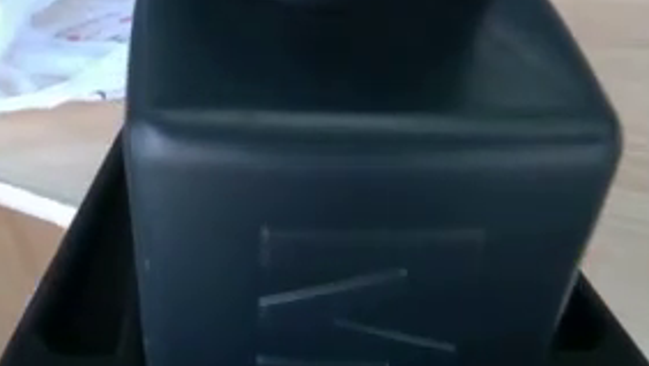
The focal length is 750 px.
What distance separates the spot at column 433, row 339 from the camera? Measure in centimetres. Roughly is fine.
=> 7 centimetres
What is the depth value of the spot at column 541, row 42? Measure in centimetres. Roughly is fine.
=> 7 centimetres
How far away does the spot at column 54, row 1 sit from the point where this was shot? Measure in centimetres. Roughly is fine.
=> 62 centimetres
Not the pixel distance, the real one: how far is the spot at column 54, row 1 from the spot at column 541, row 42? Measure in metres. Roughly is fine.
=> 0.63 metres
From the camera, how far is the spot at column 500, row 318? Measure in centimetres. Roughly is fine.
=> 7 centimetres
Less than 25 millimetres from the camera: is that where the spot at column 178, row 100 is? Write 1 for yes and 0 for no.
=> 0
